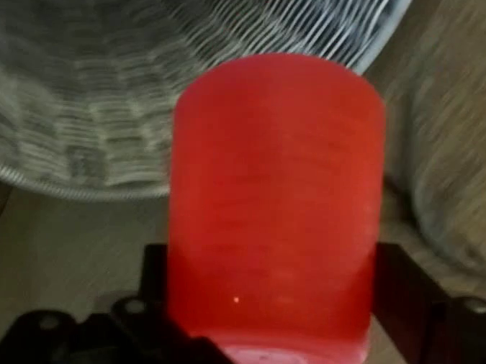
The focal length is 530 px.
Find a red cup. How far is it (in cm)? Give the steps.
Pixel: (280, 116)
Opposite edges: (170, 210), (377, 226)
Span in the image = sqrt((377 - 170)^2 + (226 - 210)^2) = 208 px
Actual span: about 5.8 cm
Depth = focal length * actual span / span in the image = 530 * 5.8 / 208 = 14.8 cm
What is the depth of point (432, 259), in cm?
40.4
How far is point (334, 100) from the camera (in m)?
0.139
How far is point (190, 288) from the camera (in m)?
0.139
